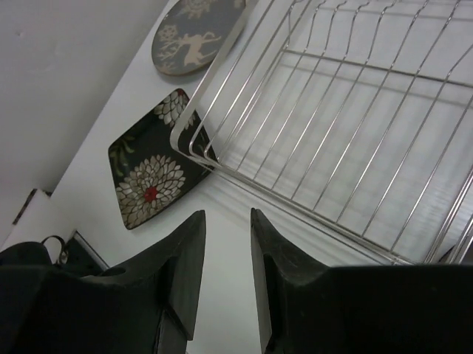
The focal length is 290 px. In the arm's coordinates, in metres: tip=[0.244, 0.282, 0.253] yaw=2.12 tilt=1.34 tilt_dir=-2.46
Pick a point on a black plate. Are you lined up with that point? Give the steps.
Black plate: at (151, 181)
Where the gripper would land if lowered straight down: (324, 268)
Error right in the image ≈ -0.265 m
Error up in the image ≈ 0.157 m
Image right, in the arm's axes = (cos(yaw), sin(yaw)) = (cos(2.12), sin(2.12)) = (-0.522, 0.853)
Image up, in the arm's axes = (-sin(yaw), cos(yaw)) = (-0.853, -0.522)
Move = error right * image right + error up * image up = -0.265 * (-0.522, 0.853) + 0.157 * (-0.853, -0.522) = (0.004, -0.308) m
Goal = tip + move = (0.244, 0.282) + (0.004, -0.308) = (0.248, -0.026) m
Length of the move = sqrt(0.004^2 + (-0.308)^2) = 0.308 m
Lined up (within 0.02 m)? 0.308 >= 0.02, so no
